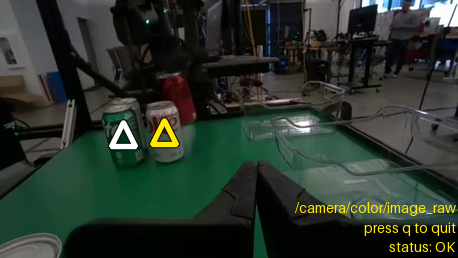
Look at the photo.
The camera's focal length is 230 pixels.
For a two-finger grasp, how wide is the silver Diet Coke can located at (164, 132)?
roughly 6.2 centimetres
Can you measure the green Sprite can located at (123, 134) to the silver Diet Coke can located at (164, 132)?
roughly 8.0 centimetres
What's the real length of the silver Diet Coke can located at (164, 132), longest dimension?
roughly 12.7 centimetres
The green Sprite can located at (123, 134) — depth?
roughly 45.5 centimetres
